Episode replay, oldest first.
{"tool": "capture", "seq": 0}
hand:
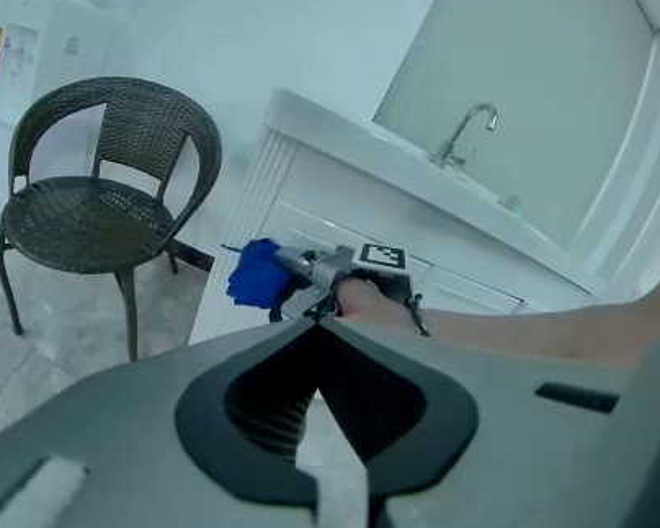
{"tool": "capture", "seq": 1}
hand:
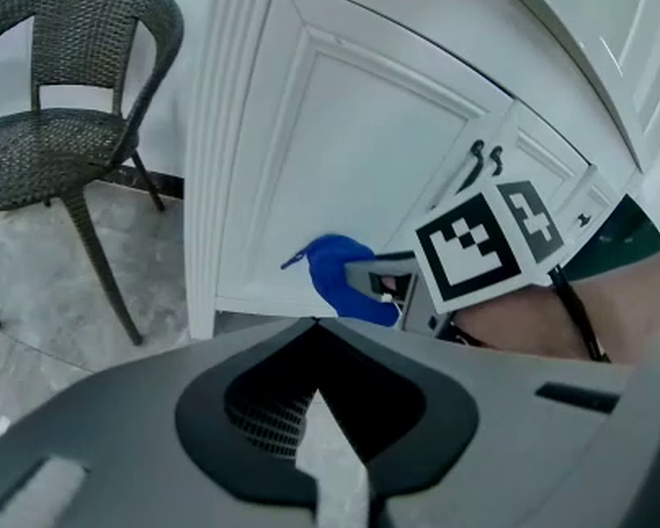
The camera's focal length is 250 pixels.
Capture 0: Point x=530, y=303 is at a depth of 0.517 m.
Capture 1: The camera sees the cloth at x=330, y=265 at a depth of 0.296 m.
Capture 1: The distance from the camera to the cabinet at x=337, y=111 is 0.211 m.
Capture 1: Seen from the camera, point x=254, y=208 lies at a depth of 0.287 m.
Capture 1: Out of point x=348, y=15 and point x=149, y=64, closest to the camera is point x=348, y=15.
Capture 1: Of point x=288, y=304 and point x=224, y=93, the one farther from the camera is point x=288, y=304.
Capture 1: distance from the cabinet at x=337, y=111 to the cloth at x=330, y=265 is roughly 0.173 m
